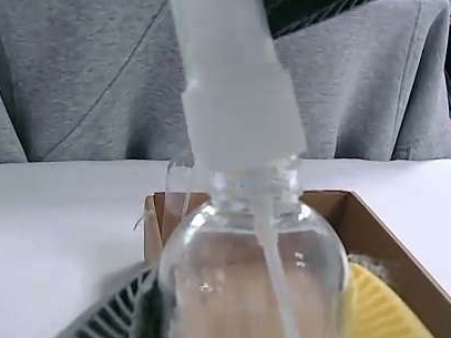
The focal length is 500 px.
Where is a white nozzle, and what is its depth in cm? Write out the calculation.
Position in the image: (243, 119)
Opposite edges: (184, 66), (273, 46)
Apparent size = √((273 − 184)² + (66 − 46)²) = 91 px
Physical size ≈ 1.8 cm
Distance = focal length × physical size ÷ apparent size = 500 × 1.8 ÷ 91 = 9.9 cm
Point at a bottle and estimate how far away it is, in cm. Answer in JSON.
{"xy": [253, 272], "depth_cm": 10.1}
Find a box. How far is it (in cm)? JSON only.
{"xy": [341, 203], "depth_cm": 39.9}
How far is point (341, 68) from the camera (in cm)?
53.9
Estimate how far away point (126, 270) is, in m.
0.37
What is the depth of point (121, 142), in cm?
53.1
